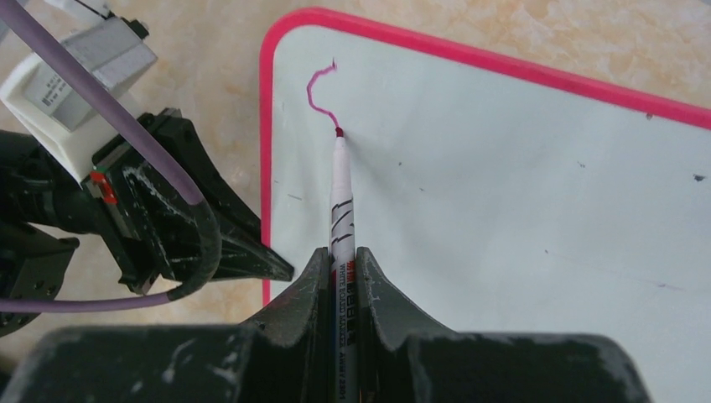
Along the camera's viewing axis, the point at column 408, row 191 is 18.5 centimetres out.
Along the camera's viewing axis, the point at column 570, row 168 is 15.7 centimetres out.
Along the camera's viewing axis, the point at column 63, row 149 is 16.7 centimetres out.
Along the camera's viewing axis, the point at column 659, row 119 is 13.6 centimetres out.
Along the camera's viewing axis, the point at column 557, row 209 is 17.1 centimetres out.
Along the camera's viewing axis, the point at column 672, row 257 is 17.2 centimetres out.
